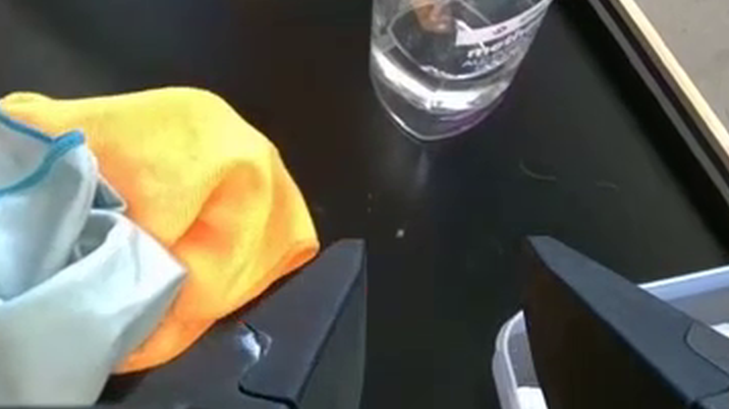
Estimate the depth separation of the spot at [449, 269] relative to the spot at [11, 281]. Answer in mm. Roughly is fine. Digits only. 63
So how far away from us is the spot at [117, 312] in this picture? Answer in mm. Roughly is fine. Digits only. 313
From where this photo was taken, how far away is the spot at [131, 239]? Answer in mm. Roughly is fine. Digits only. 335
